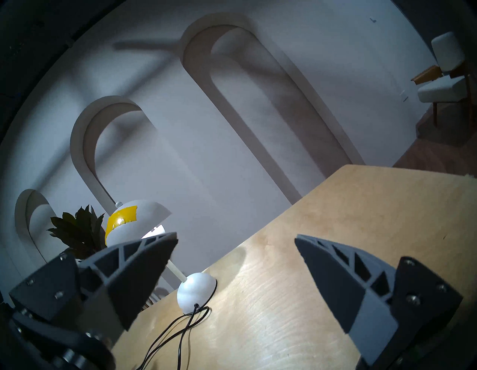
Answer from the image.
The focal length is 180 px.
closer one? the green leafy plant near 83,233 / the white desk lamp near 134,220 It looks like the white desk lamp is nearer.
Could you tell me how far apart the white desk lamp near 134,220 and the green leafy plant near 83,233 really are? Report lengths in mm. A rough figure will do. Best guess: 1329 mm.
